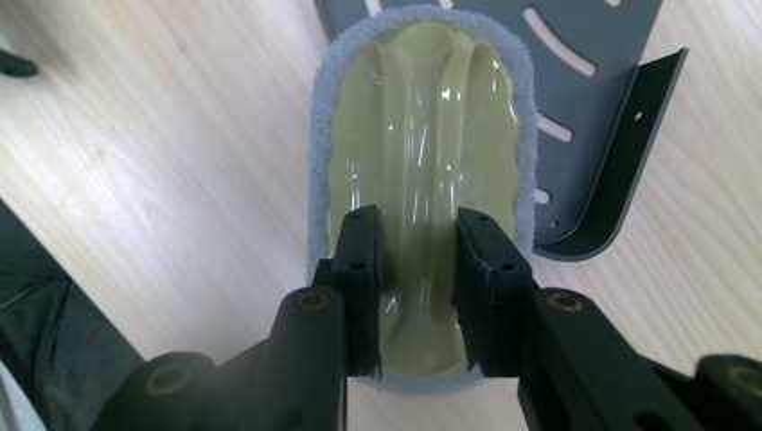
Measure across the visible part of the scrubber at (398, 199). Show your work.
Actual span ≈ 7.3 cm
Endpoints: (310, 199), (532, 199)
Span in pixels = 532 − 310 = 222 px
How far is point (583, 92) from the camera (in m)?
0.236
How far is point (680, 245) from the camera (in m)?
0.251
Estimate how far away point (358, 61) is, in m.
0.106
